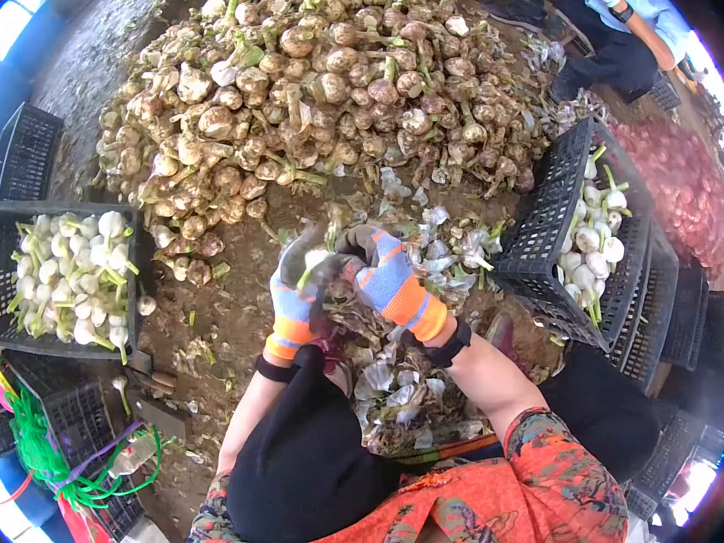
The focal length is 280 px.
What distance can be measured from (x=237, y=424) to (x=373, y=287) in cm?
26.2

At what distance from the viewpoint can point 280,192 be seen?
559 millimetres

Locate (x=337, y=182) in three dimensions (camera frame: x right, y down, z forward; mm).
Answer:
(-51, -191, 575)

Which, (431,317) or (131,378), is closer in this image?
(431,317)

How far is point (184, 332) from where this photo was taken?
0.536 meters

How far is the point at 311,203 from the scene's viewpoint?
1.884 ft

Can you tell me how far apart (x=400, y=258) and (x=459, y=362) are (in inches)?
5.74

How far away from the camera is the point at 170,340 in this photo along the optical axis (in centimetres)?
53.5

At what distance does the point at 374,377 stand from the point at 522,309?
0.401m

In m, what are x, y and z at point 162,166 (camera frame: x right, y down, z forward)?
(-0.354, -0.192, 0.379)

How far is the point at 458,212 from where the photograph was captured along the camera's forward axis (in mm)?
595

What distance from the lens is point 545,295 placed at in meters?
0.464

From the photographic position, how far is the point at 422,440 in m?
0.493

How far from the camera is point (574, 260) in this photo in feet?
1.580

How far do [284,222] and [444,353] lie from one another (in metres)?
0.417

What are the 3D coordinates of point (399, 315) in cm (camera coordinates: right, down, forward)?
(4.2, 4.8, 30.1)

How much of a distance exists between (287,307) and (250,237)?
0.289 metres

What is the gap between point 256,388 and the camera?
32.5 cm

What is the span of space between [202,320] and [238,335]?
0.092 meters
